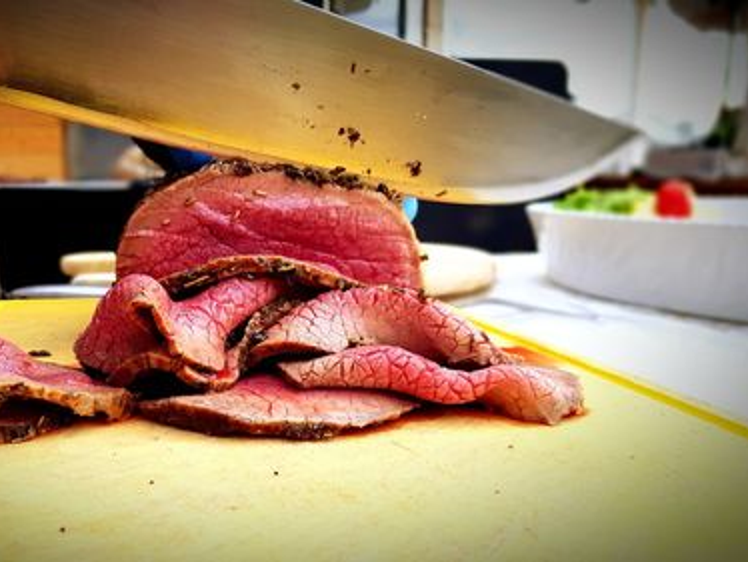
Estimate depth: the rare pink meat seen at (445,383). Around 31.6cm.
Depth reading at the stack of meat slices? Around 33.8cm.
